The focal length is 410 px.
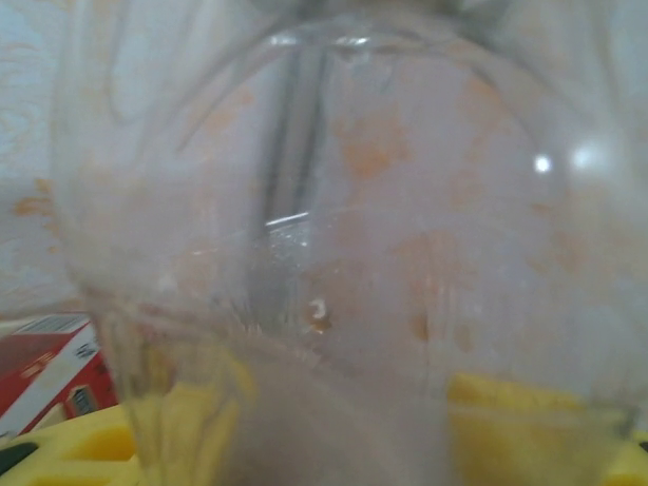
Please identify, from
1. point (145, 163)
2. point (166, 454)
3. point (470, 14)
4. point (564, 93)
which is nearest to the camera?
point (166, 454)

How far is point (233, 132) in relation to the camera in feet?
0.906

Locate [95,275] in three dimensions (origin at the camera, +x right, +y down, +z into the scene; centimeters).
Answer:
(-13.7, 2.0, 24.9)

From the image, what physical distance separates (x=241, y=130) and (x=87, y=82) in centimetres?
9.6

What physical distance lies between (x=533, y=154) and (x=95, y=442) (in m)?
0.221

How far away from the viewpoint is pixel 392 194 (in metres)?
0.272

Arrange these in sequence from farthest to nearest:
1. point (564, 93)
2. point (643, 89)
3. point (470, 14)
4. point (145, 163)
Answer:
point (145, 163) > point (470, 14) > point (564, 93) > point (643, 89)

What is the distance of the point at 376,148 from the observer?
0.273 metres

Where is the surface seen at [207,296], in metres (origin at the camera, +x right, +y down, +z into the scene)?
(-0.078, 0.036, 0.276)

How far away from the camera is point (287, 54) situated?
0.267 meters

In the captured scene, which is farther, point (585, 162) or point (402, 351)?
point (402, 351)

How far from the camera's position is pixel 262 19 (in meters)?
0.250

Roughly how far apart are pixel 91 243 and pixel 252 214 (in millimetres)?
102

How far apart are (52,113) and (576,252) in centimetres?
26.7

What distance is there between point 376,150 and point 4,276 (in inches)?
8.74

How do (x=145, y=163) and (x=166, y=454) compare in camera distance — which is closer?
(x=166, y=454)

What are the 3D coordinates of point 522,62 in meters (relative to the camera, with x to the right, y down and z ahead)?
(0.103, -0.093, 0.209)

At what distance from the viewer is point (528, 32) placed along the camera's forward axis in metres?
0.205

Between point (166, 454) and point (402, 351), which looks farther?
point (402, 351)

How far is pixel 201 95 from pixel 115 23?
63mm

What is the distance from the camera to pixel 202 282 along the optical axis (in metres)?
0.278

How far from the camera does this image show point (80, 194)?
230 mm

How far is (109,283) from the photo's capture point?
0.833 ft
